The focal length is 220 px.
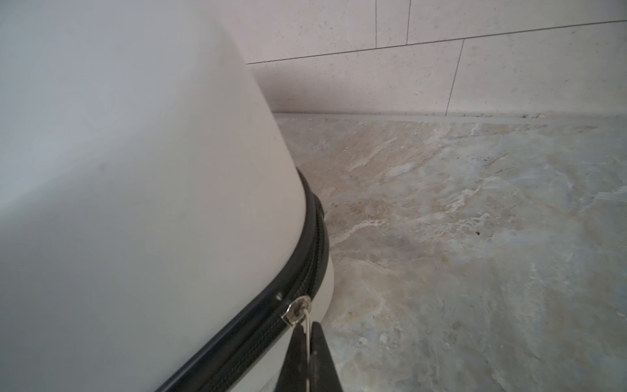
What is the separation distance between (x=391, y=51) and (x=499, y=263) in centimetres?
26.4

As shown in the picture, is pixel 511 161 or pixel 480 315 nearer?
pixel 480 315

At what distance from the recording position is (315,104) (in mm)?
394

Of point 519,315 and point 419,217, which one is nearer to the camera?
point 519,315

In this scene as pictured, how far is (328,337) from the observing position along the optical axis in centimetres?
19.0

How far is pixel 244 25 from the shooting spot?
0.348 meters

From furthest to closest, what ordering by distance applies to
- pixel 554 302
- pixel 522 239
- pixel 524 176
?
pixel 524 176, pixel 522 239, pixel 554 302

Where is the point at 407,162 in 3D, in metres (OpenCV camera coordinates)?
(0.129, -0.055, 0.268)

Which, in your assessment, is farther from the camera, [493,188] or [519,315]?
[493,188]

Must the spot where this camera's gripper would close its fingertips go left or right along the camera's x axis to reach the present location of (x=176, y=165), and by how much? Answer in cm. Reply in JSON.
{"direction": "left", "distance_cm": 2.9}

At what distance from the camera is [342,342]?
0.608ft

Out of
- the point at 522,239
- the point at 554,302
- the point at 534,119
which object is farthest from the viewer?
the point at 534,119

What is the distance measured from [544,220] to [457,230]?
2.69 inches

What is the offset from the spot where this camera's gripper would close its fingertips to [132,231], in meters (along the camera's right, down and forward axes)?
(-0.039, -0.046, -0.042)

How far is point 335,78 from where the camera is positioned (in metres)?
0.346

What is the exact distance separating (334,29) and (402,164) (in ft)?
0.649

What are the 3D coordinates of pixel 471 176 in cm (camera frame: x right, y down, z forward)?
(18.1, -3.4, 23.4)

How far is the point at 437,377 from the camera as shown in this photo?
157mm

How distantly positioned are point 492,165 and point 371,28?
212 millimetres

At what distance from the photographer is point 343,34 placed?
0.976ft

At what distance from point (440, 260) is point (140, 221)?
0.223 meters

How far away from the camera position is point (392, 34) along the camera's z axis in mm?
275

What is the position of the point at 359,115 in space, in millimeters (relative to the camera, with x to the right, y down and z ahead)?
(93, -145, 356)

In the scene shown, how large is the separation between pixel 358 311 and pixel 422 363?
0.183 ft

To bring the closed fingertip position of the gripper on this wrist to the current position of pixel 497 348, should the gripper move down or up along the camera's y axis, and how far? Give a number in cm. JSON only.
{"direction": "down", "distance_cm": 4.1}

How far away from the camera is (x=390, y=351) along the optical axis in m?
0.173

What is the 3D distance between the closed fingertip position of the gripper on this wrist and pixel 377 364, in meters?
0.115
